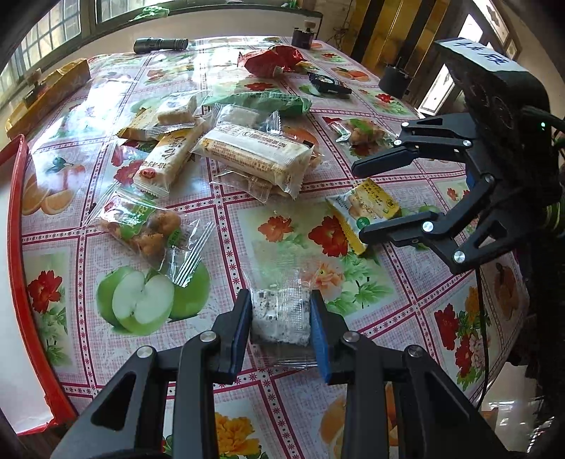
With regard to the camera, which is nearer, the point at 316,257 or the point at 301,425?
the point at 301,425

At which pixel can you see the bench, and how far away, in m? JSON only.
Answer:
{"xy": [247, 230], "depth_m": 0.152}

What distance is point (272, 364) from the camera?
112 millimetres

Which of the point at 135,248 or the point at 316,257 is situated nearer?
the point at 135,248

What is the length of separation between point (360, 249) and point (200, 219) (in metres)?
0.119

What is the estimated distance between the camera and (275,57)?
0.798 ft

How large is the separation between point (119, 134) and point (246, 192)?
16.5 cm

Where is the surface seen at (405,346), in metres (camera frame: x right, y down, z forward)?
(0.090, 0.078, 0.124)

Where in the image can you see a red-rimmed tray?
(14, 226)

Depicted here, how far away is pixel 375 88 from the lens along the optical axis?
337 millimetres

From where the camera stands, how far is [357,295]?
0.141 meters

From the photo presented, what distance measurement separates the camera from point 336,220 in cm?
16.8

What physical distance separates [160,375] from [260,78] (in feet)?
1.214

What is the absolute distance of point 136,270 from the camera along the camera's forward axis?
0.124 m

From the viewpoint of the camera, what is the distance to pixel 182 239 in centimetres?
14.0

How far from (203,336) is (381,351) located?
71mm

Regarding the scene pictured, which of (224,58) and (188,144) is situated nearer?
(188,144)

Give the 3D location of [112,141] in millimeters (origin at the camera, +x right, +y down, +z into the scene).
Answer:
(-186, -108, 170)

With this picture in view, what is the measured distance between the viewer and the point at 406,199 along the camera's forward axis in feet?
0.642
